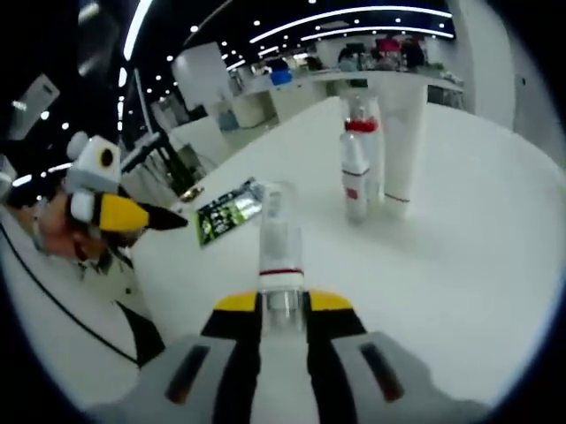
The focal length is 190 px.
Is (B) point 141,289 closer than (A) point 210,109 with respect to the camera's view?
Yes

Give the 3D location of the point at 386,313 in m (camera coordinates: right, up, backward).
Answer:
(0.105, -0.106, -0.147)

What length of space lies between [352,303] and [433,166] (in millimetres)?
313

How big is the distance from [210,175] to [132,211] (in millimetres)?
433

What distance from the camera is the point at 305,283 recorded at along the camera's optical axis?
204 millimetres

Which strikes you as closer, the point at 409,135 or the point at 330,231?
the point at 409,135

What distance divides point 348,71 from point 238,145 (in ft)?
7.57

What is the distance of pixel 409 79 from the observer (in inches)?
4.32

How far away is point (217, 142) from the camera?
6.243ft

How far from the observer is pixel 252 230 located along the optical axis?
0.29 metres

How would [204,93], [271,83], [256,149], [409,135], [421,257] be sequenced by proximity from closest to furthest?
1. [409,135]
2. [421,257]
3. [256,149]
4. [271,83]
5. [204,93]

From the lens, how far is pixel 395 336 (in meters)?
0.12

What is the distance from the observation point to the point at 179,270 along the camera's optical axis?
0.884 feet

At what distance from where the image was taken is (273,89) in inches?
95.26

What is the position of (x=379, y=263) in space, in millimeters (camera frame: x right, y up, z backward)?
(112, -63, -191)

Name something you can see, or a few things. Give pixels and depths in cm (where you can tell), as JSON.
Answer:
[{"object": "white bottle", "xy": [280, 252], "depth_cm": 10.8}, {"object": "white table", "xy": [477, 265]}, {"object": "red-collared bottle", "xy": [356, 172], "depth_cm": 19.2}, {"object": "tall white tube", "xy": [402, 146], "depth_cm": 16.3}]

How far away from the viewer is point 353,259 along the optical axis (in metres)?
0.21

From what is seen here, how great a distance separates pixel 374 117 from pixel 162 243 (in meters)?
0.44
